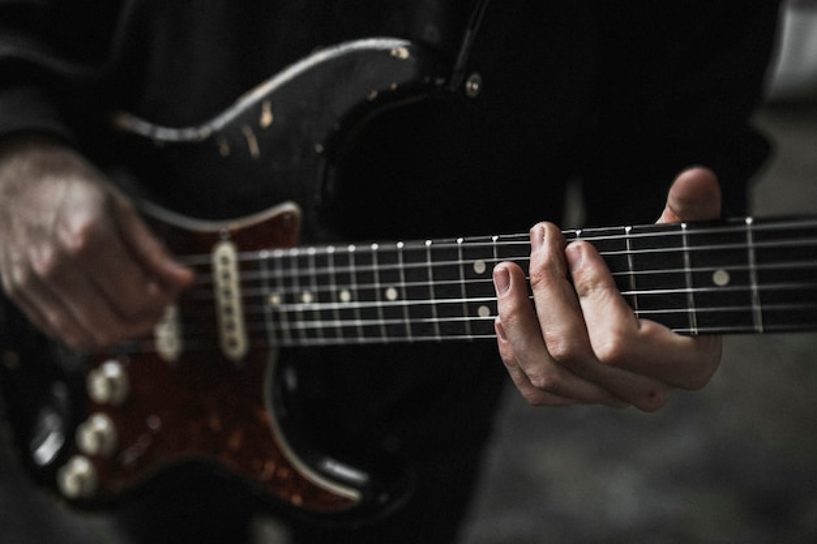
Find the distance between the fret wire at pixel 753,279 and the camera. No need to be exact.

Close to 500 mm.

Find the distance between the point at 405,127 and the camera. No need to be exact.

Close to 655 mm.

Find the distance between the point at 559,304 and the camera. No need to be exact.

Close to 521 mm.

